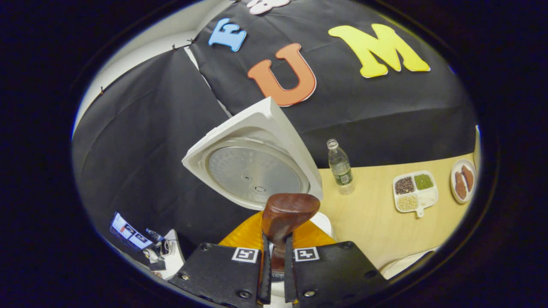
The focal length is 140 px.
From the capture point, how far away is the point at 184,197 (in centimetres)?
74.3

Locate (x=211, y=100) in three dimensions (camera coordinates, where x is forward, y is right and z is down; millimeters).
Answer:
(671, -360, -361)

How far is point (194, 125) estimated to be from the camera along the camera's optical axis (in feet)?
2.305

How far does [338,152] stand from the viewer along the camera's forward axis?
0.366 m

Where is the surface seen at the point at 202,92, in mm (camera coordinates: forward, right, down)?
(630, -410, -413)

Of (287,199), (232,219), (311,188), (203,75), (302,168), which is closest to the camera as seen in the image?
(287,199)

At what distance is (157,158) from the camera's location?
672 millimetres

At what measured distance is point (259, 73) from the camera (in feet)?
1.807

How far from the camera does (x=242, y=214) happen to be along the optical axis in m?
1.012

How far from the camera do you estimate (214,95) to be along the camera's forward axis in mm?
672

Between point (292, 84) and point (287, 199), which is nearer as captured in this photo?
point (287, 199)

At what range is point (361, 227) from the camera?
0.938 feet

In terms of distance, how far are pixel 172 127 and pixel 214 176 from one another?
0.774 metres

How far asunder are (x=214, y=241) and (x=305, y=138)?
1.001 m

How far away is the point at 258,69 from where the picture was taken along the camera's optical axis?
53.8 cm

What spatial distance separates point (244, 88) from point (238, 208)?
3.157ft

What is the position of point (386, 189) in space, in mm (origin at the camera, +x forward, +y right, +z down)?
(340, 376, 127)

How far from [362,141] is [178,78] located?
42.01 inches

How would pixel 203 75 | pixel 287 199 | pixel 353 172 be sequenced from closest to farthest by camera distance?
pixel 287 199, pixel 353 172, pixel 203 75

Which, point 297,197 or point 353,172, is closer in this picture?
point 297,197

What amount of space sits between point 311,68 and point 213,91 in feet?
1.926

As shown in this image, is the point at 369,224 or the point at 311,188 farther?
the point at 369,224

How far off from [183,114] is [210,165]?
0.694m
